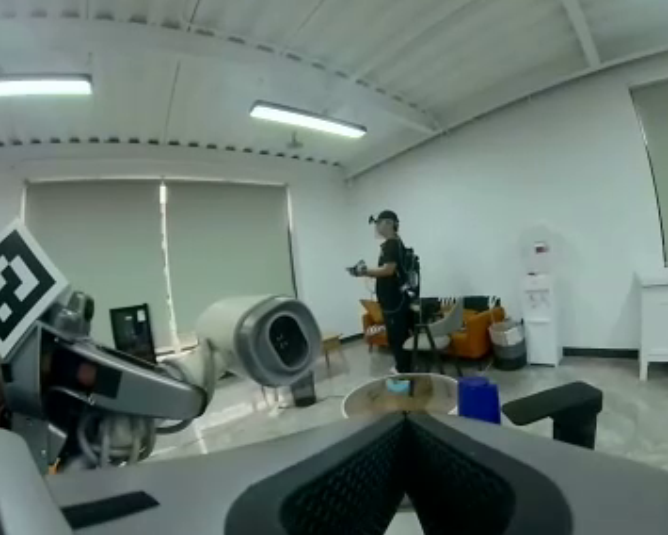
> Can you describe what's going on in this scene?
A person in dark clothes and a cap stands in a bright white room, wearing a backpack and holding something in front of them. Robotic equipment fills the foreground, with a round table and a blue cup just beyond it. Orange seating, a white water dispenser and large covered windows are in the background.
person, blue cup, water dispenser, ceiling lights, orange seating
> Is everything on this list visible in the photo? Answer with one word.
Yes
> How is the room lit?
Brightly, with ceiling tube lights on
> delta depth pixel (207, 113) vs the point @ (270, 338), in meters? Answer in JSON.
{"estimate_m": 2.46}
